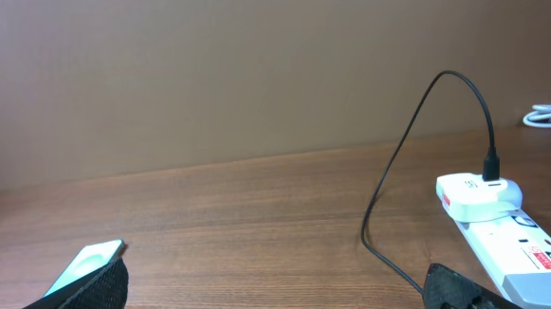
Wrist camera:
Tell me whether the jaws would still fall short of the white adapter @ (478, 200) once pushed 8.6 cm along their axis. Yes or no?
yes
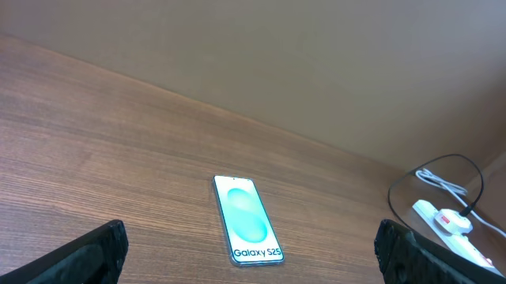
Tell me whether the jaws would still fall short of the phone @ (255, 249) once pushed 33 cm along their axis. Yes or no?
no
